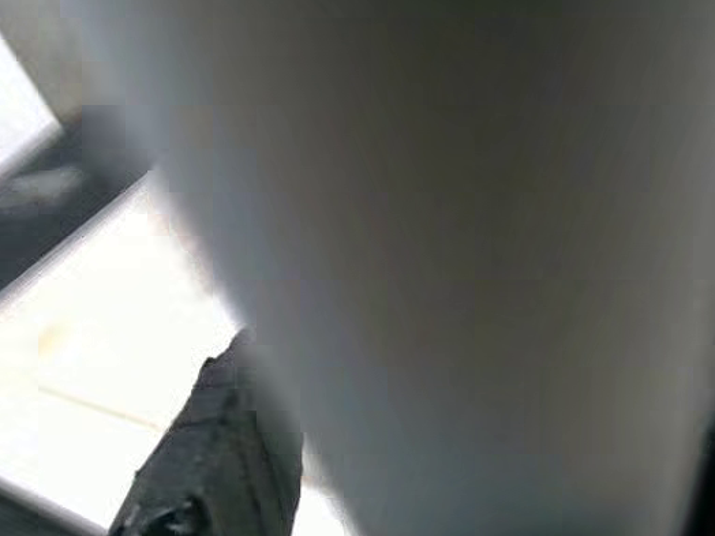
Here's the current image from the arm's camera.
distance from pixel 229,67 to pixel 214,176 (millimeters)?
Looks like 10 mm.
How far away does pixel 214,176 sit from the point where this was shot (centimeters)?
I'd say 4.7 cm.
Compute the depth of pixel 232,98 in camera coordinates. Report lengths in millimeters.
42 mm, roughly.
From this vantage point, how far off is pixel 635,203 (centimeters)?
Roughly 4.5 cm.
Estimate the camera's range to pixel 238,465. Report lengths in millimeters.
Somewhere near 67 mm.
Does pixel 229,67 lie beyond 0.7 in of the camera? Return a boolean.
true
